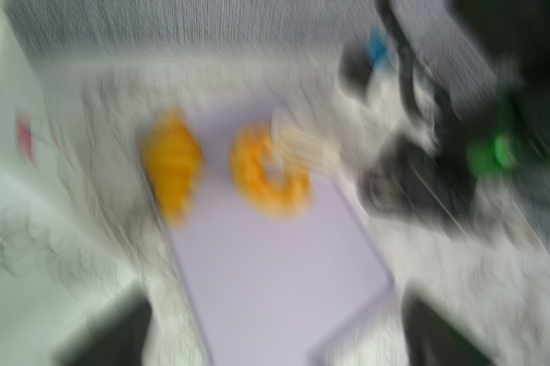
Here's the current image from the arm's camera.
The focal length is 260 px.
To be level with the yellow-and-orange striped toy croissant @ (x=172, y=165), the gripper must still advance 0.238 metres.
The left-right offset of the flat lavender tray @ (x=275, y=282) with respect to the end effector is 0.002 metres right.
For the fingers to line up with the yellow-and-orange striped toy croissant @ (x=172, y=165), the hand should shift 0.131 metres left.
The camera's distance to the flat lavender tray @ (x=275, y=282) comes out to 0.342 metres.
